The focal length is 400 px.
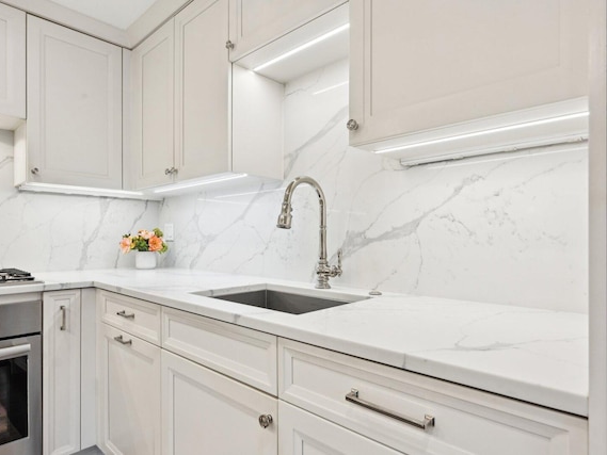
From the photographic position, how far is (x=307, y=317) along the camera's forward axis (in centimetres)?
106

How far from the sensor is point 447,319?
1032mm

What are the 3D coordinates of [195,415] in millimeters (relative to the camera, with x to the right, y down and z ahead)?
(-354, 617, 1300)

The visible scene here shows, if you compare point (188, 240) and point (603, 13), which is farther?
point (188, 240)

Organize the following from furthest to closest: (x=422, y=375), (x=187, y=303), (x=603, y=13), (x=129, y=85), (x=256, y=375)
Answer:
(x=129, y=85)
(x=187, y=303)
(x=256, y=375)
(x=422, y=375)
(x=603, y=13)

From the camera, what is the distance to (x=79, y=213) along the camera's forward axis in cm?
244

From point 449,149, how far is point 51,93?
205 cm

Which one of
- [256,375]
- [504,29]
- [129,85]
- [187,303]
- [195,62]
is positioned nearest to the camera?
[504,29]

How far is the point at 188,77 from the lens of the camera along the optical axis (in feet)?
6.38

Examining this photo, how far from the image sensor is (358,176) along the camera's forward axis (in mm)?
1613

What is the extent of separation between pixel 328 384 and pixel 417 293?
2.11 ft

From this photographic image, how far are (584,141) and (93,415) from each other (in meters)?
2.28

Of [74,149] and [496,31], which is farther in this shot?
[74,149]

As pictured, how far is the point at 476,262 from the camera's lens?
1288mm

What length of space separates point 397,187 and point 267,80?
2.76 feet

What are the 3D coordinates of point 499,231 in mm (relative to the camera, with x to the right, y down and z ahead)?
(611, 13, 1240)

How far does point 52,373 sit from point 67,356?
0.09 metres

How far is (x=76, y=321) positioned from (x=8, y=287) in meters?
0.33

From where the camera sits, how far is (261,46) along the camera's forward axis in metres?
1.54

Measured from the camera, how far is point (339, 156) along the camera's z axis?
5.53 ft

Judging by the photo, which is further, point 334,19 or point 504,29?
point 334,19

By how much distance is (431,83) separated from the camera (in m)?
1.04

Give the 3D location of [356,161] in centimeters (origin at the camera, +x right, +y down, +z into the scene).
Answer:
(22, -27, 162)
